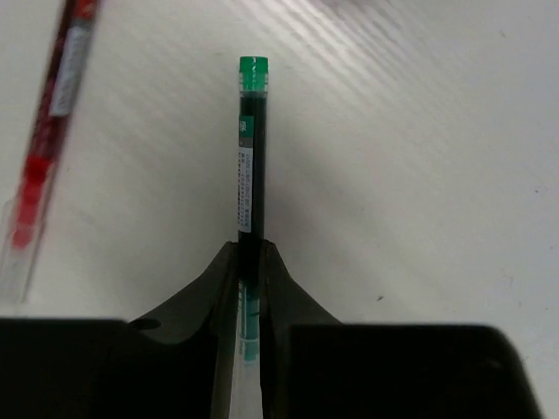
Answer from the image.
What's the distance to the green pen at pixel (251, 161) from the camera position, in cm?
around 13.2 cm

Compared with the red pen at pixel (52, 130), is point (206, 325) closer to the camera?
yep

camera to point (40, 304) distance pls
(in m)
around 0.163 m

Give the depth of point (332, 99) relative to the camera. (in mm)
around 141 mm

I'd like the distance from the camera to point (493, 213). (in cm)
around 15.7 cm

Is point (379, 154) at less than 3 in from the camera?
nope

